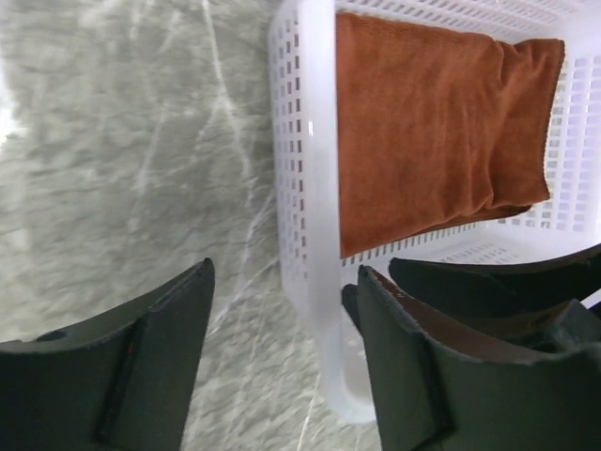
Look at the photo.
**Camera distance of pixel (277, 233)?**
26.9 centimetres

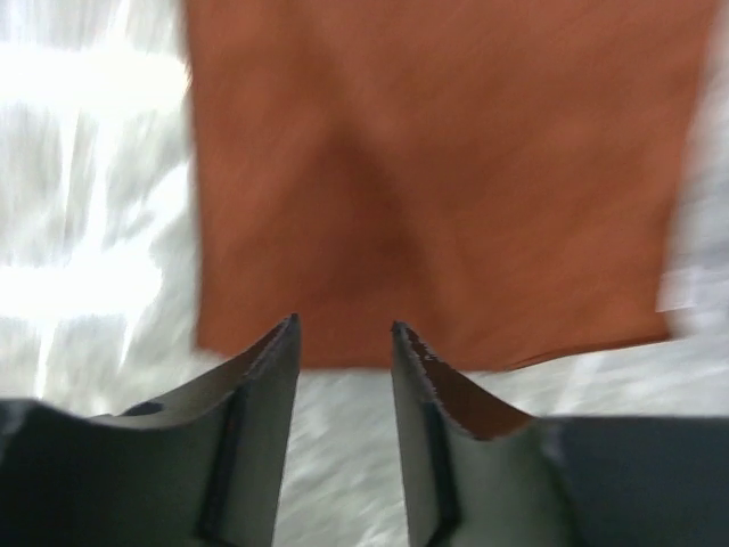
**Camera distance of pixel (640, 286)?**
28.0 centimetres

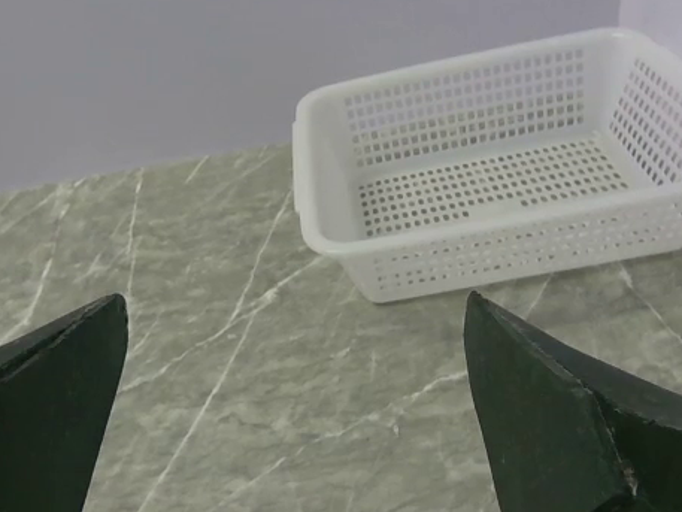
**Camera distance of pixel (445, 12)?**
65.2 centimetres

